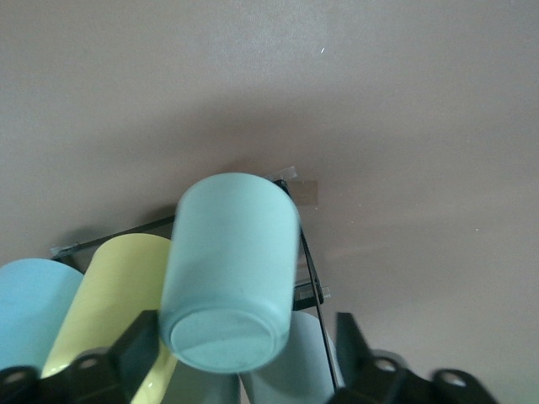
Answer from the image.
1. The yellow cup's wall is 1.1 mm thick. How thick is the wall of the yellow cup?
1.1 mm
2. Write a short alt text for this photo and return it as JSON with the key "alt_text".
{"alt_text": "Pastel cups by a thin black frame on a plain surface, with dark gripper parts at the bottom edge"}
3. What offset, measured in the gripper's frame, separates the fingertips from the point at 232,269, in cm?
left: 0.6, then up: 3.4, then back: 1.9
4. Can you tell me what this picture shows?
Several pastel cups sit together by a thin black frame on a plain greyish surface, with the dark fingers of a gripper at the bottom of the view.
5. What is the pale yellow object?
It looks like a plain pale yellow plastic cup.
